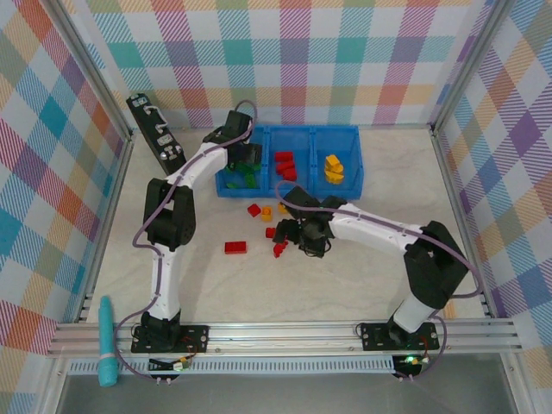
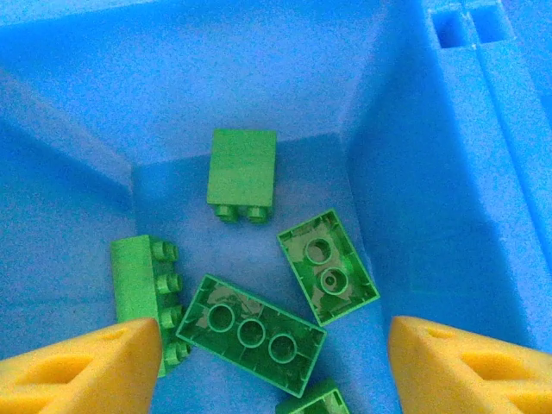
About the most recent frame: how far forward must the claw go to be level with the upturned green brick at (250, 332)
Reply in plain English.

2.0 in forward.

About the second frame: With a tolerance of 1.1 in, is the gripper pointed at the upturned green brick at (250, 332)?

No

